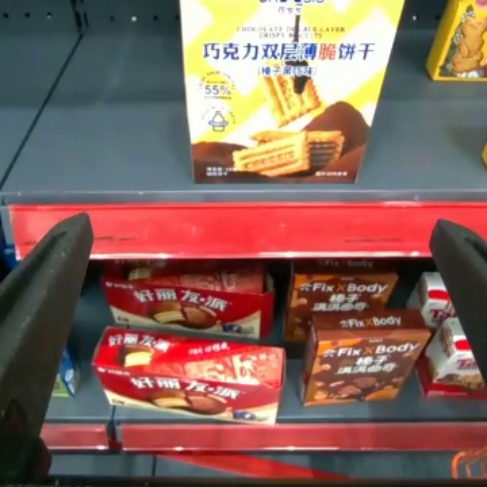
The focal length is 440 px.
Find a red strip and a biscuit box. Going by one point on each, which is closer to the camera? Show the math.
Red strip: at (240, 464), depth ≈ 60.9 cm
Biscuit box: at (213, 379), depth ≈ 50.7 cm
Comparison: 50.7 < 60.9
Closer to the camera: biscuit box
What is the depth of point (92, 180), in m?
0.29
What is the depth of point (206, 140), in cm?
26.2
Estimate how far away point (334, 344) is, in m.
0.46
